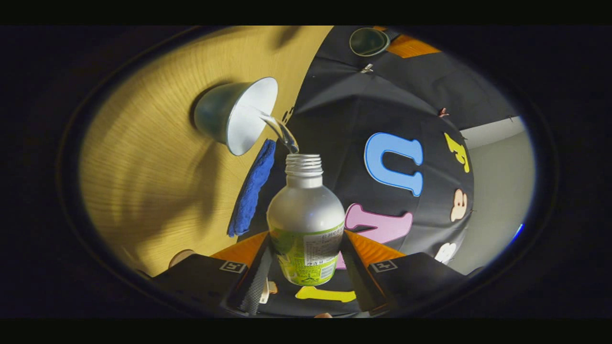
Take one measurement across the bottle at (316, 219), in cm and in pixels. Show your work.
True size ≈ 5.4 cm
Edge pixels: (267, 219), (344, 219)
Size in pixels = 344 - 267 = 77 px
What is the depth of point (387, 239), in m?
0.518
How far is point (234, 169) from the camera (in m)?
0.272
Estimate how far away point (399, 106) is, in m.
0.438
